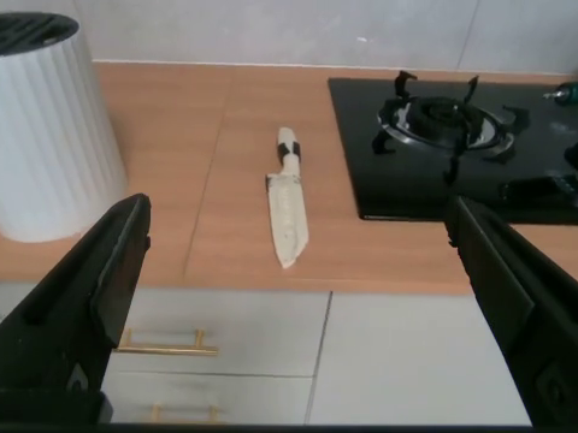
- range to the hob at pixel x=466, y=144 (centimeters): 62.8
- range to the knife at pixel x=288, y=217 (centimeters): 46.8
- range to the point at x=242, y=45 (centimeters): 83.3
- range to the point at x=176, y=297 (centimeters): 43.5
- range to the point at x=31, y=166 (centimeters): 36.2
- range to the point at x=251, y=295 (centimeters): 44.2
